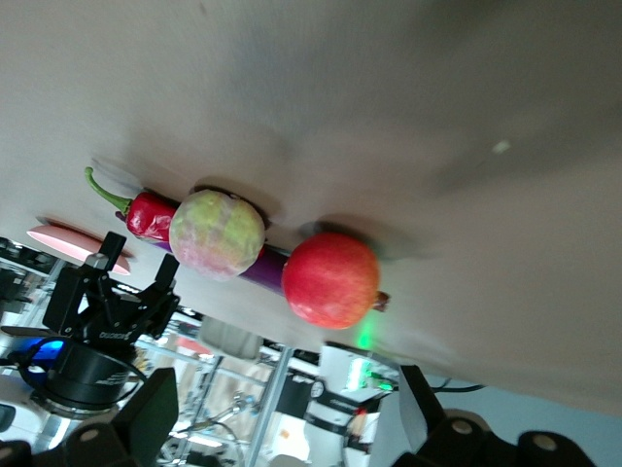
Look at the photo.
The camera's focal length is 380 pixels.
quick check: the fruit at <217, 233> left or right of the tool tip Left
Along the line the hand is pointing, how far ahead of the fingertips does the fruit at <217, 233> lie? 132 millimeters
